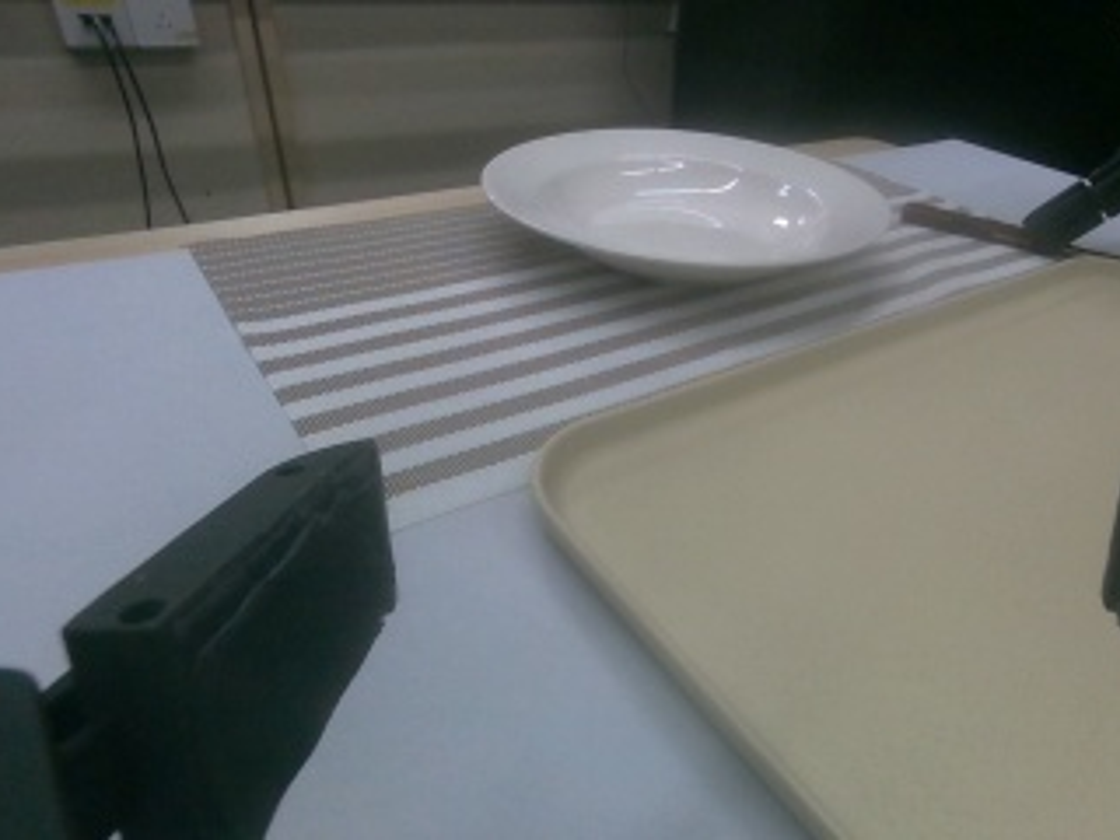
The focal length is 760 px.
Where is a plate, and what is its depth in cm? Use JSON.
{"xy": [701, 208], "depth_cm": 45.5}
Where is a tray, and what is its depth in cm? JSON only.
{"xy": [831, 516], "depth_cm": 24.0}
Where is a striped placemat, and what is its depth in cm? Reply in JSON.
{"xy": [442, 337], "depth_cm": 31.6}
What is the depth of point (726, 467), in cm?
25.5
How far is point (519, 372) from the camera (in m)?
0.299
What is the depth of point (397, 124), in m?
1.452
